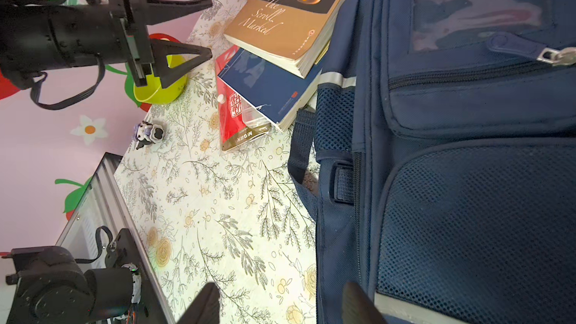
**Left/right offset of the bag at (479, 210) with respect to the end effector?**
right by 10.9 cm

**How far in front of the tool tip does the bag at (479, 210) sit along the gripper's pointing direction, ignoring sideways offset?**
4.7 cm

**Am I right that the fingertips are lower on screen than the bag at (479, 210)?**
yes

